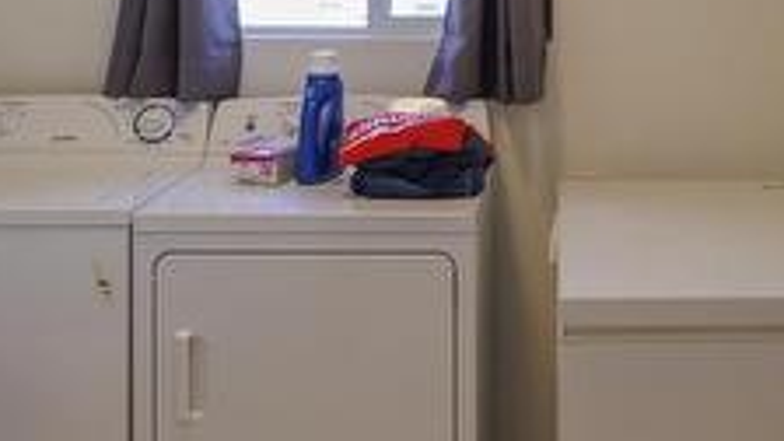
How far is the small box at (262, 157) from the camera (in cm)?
279.7
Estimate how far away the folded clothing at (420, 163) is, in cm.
261.1
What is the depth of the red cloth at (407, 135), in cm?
262.5
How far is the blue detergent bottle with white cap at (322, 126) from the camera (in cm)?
281.1
